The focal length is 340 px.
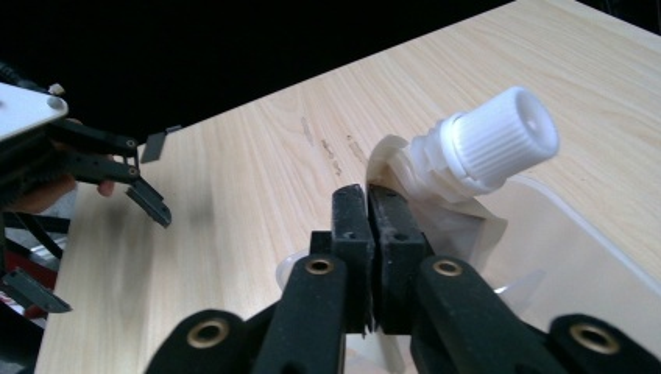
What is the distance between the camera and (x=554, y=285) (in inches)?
6.18

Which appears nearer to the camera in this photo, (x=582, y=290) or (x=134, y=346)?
(x=582, y=290)

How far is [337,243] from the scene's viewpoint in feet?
0.251

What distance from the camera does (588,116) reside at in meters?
0.285

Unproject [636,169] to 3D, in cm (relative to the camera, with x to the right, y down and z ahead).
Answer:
(22.4, -1.3, 24.6)

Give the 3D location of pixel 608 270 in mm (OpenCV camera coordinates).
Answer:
(107, 32, 129)

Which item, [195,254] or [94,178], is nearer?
[94,178]

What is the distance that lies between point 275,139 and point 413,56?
0.617 ft

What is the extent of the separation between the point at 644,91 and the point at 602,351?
0.348 m

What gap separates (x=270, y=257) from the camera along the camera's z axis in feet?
0.862

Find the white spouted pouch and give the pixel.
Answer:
(448, 183)

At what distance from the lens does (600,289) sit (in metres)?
0.134

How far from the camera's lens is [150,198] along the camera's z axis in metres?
0.257

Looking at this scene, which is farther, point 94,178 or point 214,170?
point 214,170

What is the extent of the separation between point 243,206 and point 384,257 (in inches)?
9.61

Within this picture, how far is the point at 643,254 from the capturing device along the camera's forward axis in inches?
8.21

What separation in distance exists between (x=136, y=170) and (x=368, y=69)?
0.266 metres

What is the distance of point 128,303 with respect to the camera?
0.265 meters
